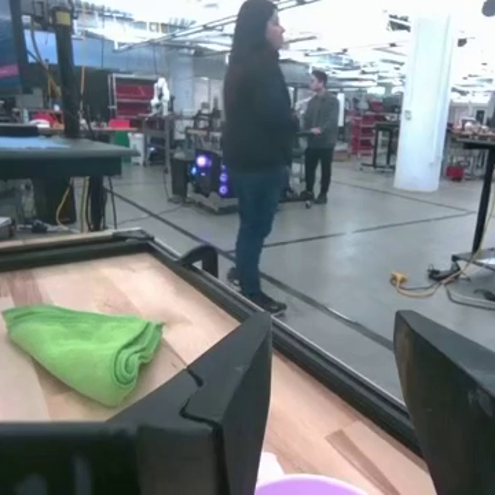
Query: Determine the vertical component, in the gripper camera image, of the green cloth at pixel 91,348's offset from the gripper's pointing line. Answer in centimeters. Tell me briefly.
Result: Estimate: 18.0 cm down.
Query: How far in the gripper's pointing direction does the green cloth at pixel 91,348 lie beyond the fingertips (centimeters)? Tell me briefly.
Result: Still 26.5 cm.
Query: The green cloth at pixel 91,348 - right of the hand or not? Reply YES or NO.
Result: NO
